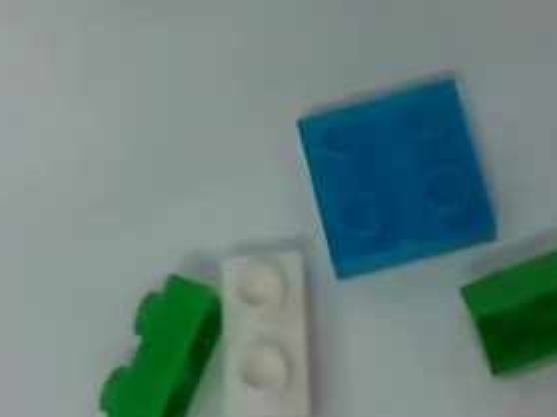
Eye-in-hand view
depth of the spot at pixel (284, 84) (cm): 25.0
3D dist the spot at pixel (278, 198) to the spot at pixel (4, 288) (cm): 5.9
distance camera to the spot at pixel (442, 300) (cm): 22.9
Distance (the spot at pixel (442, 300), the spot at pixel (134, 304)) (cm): 6.0
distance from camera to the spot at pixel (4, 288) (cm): 24.5
